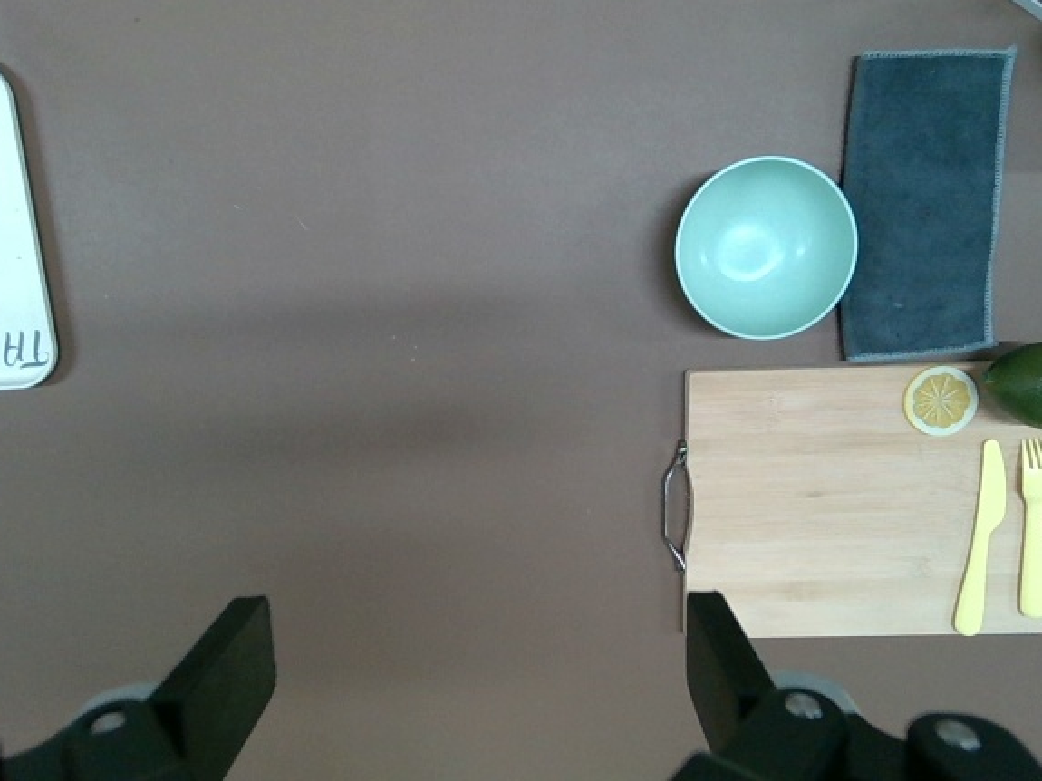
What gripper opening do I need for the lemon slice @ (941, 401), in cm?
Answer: 5.9 cm.
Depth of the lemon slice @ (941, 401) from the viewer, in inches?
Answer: 22.3 in.
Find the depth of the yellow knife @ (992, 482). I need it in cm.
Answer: 57.8 cm.
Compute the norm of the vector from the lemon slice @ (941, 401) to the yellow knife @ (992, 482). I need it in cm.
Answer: 8.6 cm.
